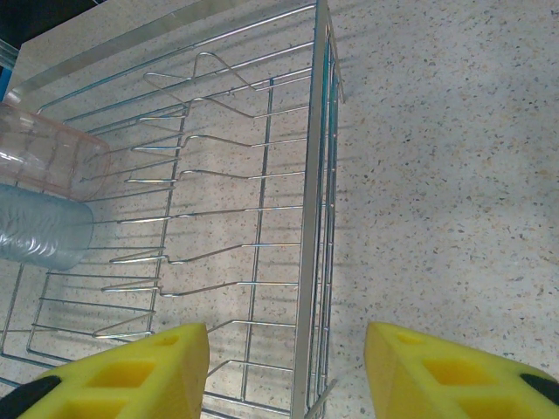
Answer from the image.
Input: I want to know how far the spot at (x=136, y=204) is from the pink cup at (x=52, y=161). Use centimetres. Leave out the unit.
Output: 9.7
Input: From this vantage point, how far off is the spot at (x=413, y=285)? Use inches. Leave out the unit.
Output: 9.5
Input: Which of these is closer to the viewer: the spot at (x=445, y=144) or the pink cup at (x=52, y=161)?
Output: spot at (x=445, y=144)
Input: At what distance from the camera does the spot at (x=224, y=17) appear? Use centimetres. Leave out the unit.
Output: 42.6
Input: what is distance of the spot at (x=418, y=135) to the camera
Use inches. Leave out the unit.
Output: 10.6
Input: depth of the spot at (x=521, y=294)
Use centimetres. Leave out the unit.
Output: 21.2
